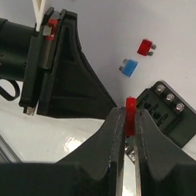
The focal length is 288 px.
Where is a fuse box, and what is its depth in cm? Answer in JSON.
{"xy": [175, 113], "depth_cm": 29.7}
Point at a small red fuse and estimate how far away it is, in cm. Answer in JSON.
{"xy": [130, 110], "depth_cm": 13.9}
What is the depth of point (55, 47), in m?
0.258
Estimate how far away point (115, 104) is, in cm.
32.9
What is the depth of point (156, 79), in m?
0.330
